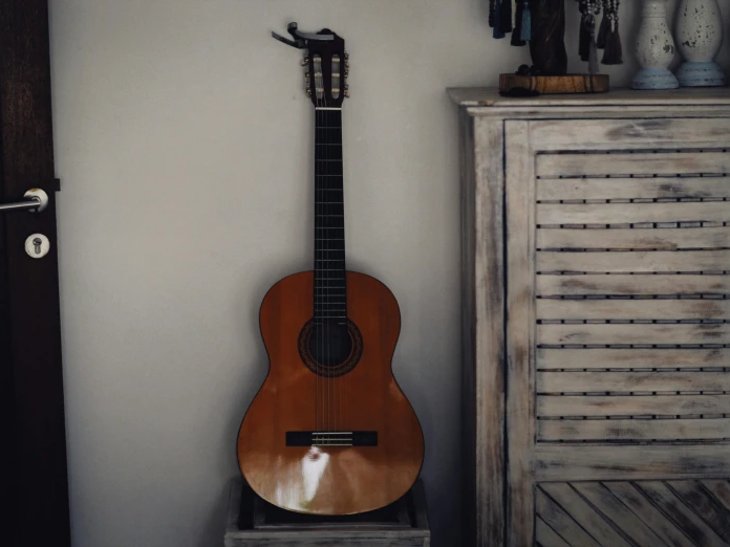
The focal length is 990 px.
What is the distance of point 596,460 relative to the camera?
2482 mm

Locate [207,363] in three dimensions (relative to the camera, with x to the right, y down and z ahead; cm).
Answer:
(-47, 26, 290)

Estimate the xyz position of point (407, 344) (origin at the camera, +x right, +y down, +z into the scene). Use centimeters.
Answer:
(12, 21, 290)

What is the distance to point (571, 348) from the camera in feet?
8.02

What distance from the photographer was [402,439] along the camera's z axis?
104 inches

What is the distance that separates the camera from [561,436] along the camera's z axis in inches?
97.5

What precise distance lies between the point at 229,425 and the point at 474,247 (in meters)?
0.98

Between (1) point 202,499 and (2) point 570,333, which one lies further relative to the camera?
(1) point 202,499

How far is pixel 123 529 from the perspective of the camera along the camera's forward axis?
9.70 feet

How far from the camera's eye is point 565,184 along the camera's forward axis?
7.81ft

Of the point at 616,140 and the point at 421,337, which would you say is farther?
the point at 421,337

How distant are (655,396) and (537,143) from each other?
2.29ft

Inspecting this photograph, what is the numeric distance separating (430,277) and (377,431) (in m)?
0.49

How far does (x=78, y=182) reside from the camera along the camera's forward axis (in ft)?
9.22

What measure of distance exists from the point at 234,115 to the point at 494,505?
1.29 m

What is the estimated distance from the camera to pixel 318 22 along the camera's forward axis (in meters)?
2.76

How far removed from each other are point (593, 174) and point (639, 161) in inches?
4.5

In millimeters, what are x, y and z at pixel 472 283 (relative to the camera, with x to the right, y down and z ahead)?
(273, 25, 2506)

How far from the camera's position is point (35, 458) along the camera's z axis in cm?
276

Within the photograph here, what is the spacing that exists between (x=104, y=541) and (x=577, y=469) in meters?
1.44

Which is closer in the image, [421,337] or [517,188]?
[517,188]
